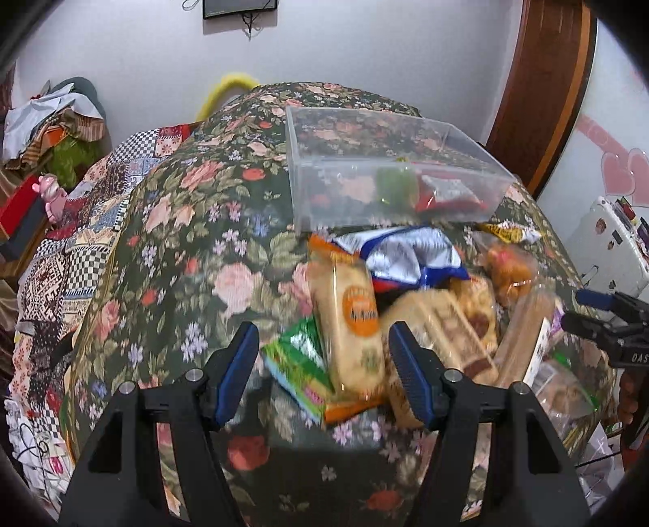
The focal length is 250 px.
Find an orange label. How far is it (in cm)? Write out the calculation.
Location: (359, 304)
Opposite edges: (356, 286), (364, 336)
Apparent size = sqrt((364 - 356)^2 + (336 - 286)^2) = 51 px
Real size ≈ 2.7 cm
Depth = focal length * real size / apparent size = 250 * 2.7 / 51 = 13.2 cm
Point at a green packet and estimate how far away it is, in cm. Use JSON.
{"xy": [294, 359], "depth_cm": 13.6}
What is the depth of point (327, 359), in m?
0.129
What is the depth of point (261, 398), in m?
0.137
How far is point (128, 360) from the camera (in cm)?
15.4
